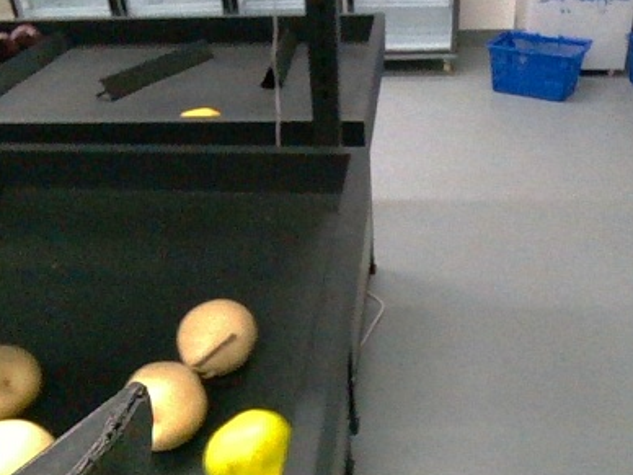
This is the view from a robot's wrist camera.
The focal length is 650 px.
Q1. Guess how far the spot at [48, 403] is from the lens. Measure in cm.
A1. 64.6

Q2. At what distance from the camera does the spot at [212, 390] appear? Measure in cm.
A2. 64.6

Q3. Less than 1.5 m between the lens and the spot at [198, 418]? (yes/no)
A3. yes

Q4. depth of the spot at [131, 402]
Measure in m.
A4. 0.093

